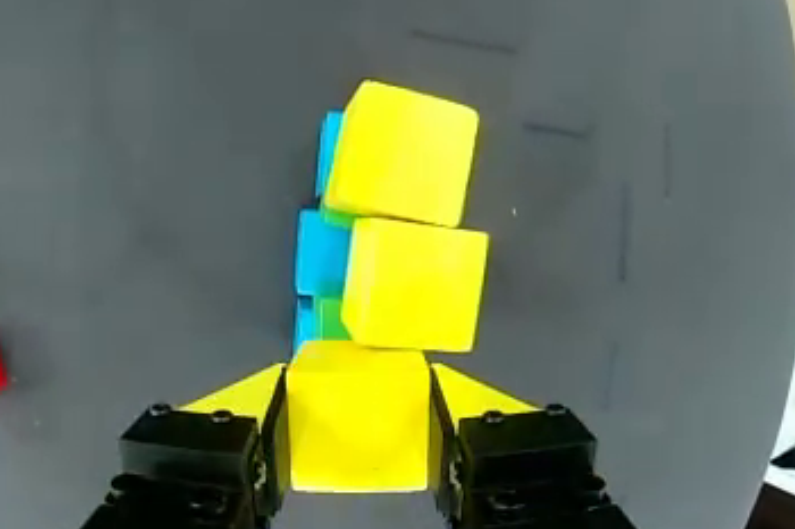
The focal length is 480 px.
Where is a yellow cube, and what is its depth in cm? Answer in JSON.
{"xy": [403, 146], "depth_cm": 11.2}
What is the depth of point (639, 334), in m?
0.222
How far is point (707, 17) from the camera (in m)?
0.246
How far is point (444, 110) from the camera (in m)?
0.114
